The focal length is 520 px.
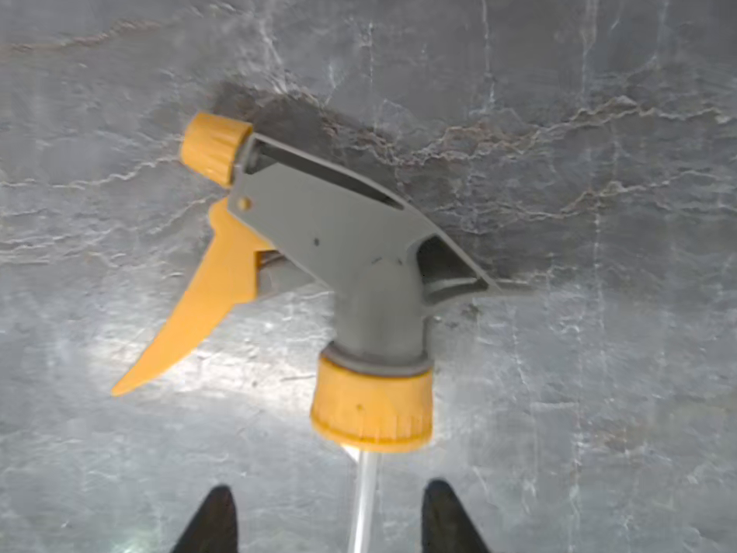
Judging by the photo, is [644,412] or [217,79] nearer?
[217,79]

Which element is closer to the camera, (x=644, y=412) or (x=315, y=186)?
(x=315, y=186)

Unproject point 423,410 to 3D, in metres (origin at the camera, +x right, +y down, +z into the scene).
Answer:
(0.012, 0.029, 0.132)

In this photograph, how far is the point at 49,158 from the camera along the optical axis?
5.61 inches

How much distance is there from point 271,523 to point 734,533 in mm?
132

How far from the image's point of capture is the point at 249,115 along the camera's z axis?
0.14 m

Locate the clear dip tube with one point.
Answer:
(358, 544)

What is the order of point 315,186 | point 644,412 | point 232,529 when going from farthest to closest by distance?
point 644,412 > point 315,186 > point 232,529

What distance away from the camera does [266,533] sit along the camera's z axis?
0.17 meters

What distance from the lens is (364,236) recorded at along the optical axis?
12.8 centimetres

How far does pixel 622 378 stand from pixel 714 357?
2.3 cm

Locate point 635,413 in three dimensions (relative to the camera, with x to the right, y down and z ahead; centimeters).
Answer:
(7.1, 3.4, 15.5)

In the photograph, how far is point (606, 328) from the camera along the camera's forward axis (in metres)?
0.15

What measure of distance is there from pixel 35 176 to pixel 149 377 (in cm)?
6.6

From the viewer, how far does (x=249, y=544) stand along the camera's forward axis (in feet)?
0.58

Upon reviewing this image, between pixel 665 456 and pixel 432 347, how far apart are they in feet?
0.23

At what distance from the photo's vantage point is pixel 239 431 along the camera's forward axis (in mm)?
165

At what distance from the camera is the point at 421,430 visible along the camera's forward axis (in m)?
0.13
